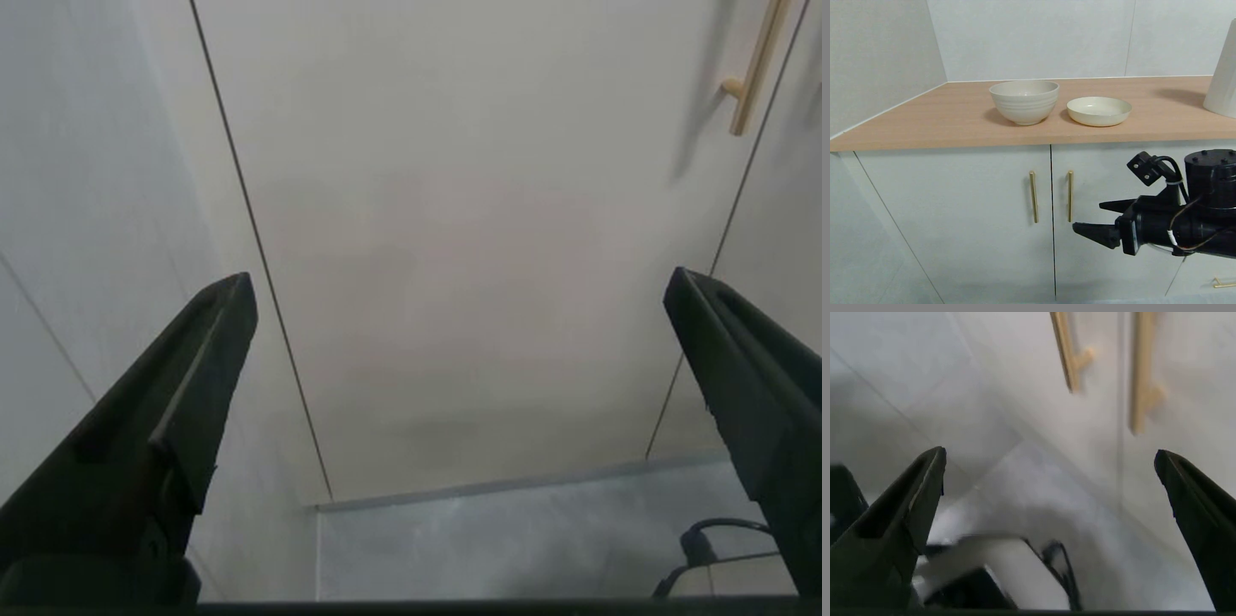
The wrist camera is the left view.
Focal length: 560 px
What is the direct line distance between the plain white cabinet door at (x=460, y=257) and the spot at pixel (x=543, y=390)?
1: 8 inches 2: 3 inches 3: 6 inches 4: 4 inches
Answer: 1: 8 inches
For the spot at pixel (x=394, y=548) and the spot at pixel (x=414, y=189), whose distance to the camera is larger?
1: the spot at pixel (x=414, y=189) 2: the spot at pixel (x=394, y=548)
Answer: 2: the spot at pixel (x=394, y=548)
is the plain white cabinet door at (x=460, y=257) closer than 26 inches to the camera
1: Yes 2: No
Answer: 1: Yes
